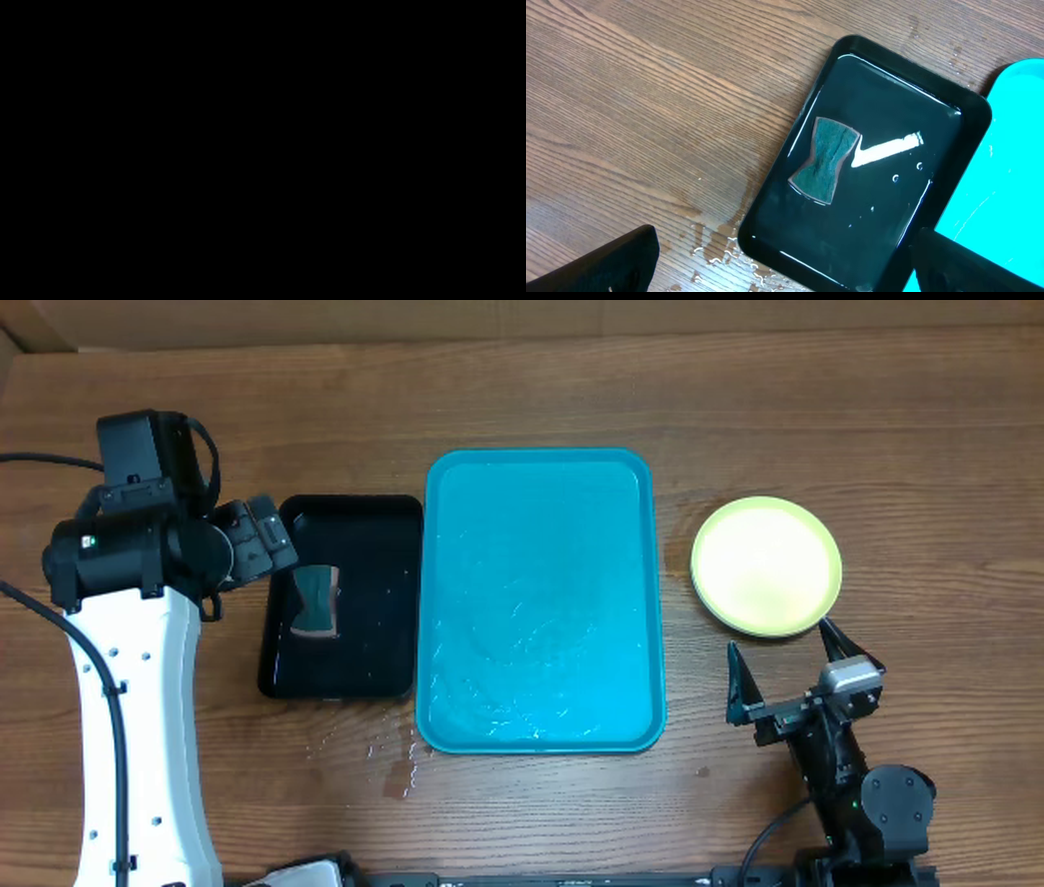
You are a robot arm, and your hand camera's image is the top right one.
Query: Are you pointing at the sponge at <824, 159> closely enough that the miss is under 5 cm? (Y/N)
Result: N
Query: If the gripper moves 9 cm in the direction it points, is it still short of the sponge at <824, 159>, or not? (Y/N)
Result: Y
